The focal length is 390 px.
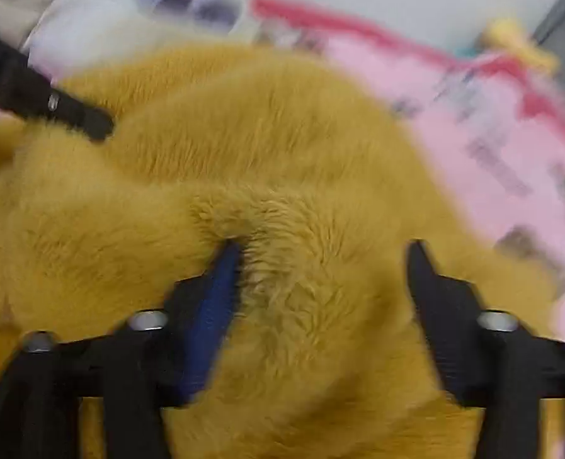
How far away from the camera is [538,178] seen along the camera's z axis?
0.656m

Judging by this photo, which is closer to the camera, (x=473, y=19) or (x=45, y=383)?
(x=45, y=383)

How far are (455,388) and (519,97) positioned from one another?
3.953 feet

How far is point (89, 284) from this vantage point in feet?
0.413

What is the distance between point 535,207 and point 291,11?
620 mm

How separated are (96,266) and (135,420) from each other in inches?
3.07

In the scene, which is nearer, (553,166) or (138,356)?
(138,356)

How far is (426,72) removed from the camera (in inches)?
31.65

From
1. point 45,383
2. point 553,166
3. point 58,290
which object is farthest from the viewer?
point 553,166

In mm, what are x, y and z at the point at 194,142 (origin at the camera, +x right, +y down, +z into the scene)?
(-37, -35, 156)

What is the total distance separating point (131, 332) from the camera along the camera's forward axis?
8.1 cm

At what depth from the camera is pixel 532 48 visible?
1093 mm

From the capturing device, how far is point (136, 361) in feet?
0.241

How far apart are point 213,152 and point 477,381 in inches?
4.98

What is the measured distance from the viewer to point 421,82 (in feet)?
2.412

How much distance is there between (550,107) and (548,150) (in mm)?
261

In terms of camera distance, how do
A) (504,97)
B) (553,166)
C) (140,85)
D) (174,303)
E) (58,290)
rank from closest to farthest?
(174,303) < (58,290) < (140,85) < (553,166) < (504,97)

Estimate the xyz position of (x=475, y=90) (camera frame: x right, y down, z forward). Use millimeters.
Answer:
(506, -350, 885)

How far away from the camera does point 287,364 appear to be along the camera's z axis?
0.384 ft

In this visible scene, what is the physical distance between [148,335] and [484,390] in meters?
0.070

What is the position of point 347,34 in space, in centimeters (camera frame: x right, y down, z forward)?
(13.6, -41.9, 76.0)

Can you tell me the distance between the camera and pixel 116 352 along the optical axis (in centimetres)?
7.5

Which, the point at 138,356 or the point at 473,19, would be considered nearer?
the point at 138,356
